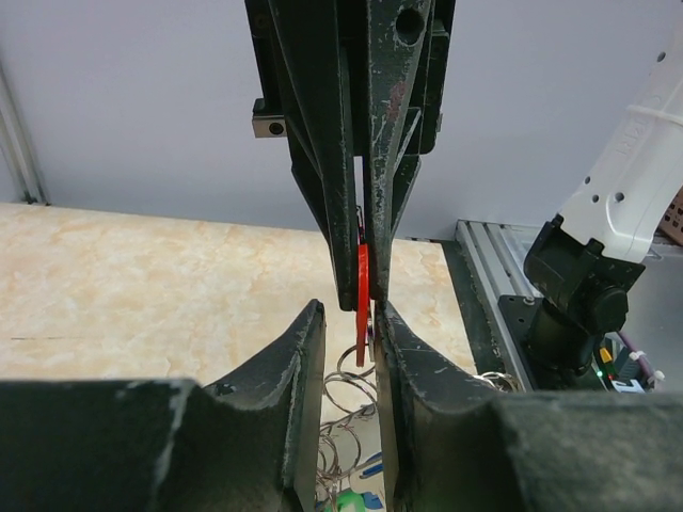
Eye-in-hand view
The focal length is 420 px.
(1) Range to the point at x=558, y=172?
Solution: Close to 65.8 centimeters.
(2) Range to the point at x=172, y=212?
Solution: Close to 72.2 centimeters.
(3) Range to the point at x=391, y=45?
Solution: Close to 11.3 centimeters.
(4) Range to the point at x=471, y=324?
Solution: Close to 50.8 centimeters.
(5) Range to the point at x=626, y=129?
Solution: Close to 32.5 centimeters.
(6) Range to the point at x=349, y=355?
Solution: Close to 43.2 centimeters.
